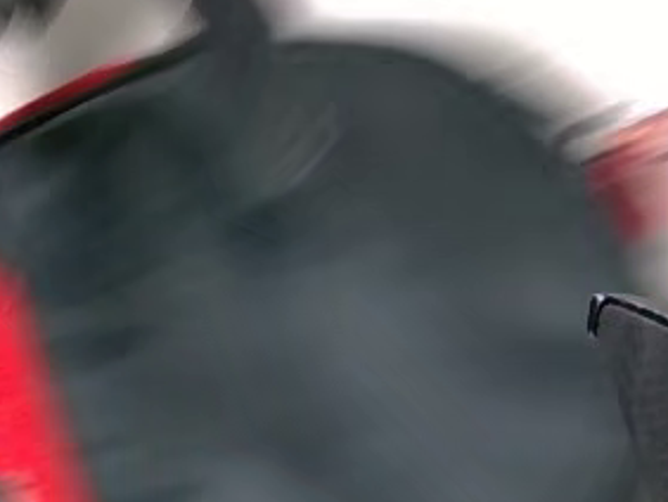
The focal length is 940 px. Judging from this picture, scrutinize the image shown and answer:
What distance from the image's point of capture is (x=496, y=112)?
0.847 feet

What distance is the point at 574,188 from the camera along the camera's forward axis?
249 mm

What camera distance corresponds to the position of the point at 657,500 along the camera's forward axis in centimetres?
10.0

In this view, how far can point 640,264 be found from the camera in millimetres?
241

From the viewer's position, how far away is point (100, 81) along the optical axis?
0.24m

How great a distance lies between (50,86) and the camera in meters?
0.24

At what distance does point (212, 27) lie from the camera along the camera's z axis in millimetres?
221
